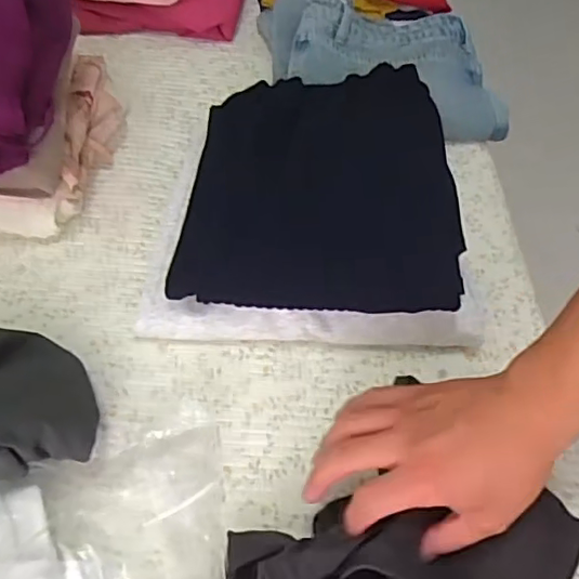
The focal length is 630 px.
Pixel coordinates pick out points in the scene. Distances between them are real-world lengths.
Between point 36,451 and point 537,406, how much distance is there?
347mm

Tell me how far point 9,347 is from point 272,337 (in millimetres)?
223

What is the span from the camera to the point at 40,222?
61.2 cm

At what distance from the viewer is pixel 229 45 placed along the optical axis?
2.796 ft

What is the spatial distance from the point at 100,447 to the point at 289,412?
0.526 feet

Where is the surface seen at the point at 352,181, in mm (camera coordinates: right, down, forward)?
(63, -109, 626)

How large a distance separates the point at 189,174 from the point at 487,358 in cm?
34.0

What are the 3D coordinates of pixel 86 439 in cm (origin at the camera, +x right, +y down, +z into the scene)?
(-15.5, 11.4, 48.4)

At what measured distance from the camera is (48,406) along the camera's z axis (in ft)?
1.558

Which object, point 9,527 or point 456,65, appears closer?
point 9,527

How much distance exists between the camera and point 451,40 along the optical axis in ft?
2.608

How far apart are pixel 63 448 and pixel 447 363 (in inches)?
13.39

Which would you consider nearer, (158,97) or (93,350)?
(93,350)

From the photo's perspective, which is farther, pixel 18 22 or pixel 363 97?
pixel 363 97

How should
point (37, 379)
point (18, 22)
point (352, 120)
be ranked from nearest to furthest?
point (37, 379) → point (18, 22) → point (352, 120)

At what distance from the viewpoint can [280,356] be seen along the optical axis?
0.590 meters

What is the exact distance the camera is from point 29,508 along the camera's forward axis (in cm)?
45.0

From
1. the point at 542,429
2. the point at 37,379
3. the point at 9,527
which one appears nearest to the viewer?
the point at 542,429

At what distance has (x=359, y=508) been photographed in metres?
0.413

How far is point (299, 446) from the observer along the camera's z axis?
21.28 inches

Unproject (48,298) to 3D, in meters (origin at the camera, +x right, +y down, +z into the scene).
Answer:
(-0.231, 0.008, 0.597)

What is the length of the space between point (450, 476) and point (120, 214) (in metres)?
0.435

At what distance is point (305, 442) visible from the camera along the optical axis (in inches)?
21.37
